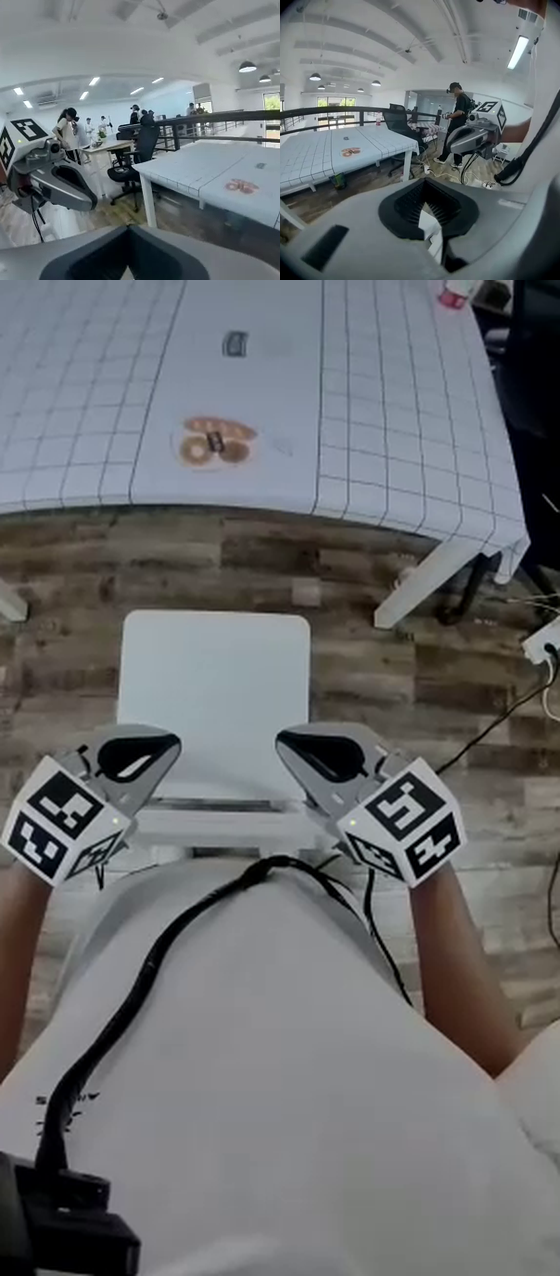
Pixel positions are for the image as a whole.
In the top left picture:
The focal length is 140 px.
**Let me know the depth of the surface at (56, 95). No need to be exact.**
4.5 metres

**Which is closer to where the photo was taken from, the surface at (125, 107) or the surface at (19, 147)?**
The surface at (19, 147)

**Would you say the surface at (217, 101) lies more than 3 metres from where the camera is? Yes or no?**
Yes

